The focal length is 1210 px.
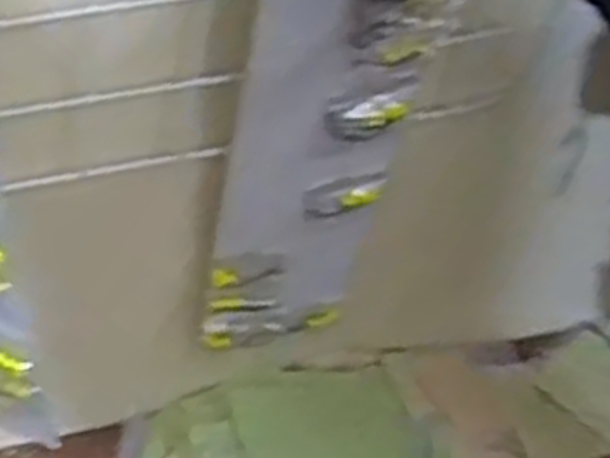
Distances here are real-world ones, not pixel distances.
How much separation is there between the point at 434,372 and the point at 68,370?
0.28 metres

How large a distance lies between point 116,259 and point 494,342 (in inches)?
13.66

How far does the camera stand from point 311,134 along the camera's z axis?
681 mm

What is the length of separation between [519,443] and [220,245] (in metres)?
0.31

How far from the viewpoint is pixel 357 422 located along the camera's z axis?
0.88 meters

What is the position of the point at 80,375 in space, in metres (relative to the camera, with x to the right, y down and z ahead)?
(-0.166, 0.109, 0.887)

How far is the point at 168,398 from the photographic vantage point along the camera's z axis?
0.91m

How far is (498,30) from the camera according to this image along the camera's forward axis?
0.68 m

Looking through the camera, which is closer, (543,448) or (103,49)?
(103,49)

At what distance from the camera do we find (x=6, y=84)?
592 millimetres

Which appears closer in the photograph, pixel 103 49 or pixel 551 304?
pixel 103 49

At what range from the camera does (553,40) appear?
2.384 ft

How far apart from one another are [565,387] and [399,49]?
41.3 centimetres

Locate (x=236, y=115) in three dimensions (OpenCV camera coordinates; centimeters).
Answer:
(-3.8, -6.2, 67.2)

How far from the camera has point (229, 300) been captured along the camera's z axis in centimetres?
78.5

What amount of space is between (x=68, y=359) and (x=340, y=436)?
0.20 meters

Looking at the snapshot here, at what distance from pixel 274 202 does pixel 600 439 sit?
363 millimetres

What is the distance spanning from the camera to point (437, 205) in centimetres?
82.9

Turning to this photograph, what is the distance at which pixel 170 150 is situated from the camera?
67.8 cm

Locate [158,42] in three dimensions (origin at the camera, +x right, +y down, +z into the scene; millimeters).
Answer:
(-72, -92, 601)
